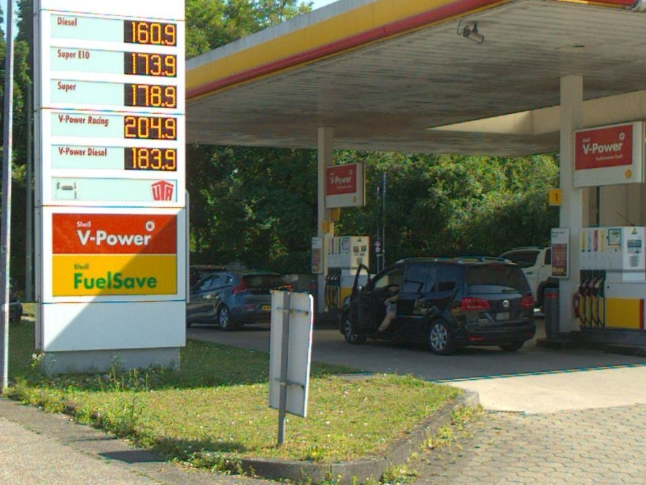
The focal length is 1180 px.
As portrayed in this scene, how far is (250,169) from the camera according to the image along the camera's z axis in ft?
161

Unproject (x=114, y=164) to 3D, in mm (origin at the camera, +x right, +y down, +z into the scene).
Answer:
(-2781, -992, 15596)

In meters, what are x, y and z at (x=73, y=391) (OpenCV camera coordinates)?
(-2.99, 1.70, 13.87)

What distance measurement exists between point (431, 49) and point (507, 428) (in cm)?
820

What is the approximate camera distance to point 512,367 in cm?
1847

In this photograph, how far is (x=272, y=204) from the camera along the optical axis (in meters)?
47.4

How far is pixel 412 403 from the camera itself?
43.5 feet

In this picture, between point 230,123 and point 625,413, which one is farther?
point 230,123

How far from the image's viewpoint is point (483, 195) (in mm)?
45405

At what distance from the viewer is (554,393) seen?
1562 centimetres

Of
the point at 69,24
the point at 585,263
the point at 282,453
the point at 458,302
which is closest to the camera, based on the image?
the point at 282,453

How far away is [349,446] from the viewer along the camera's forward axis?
34.1 ft

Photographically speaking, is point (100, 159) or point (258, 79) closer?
point (100, 159)

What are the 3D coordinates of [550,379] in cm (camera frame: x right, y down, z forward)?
(320, 185, 1699)

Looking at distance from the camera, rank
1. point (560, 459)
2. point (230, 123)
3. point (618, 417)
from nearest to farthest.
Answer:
1. point (560, 459)
2. point (618, 417)
3. point (230, 123)

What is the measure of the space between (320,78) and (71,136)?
7644 millimetres

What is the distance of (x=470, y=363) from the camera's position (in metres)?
19.0

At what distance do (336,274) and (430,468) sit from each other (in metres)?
18.9

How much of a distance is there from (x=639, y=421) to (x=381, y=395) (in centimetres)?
285

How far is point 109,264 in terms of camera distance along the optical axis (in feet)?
51.1

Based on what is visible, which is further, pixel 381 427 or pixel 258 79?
pixel 258 79

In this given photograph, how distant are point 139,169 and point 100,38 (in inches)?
67.8

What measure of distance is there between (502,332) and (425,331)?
1423mm
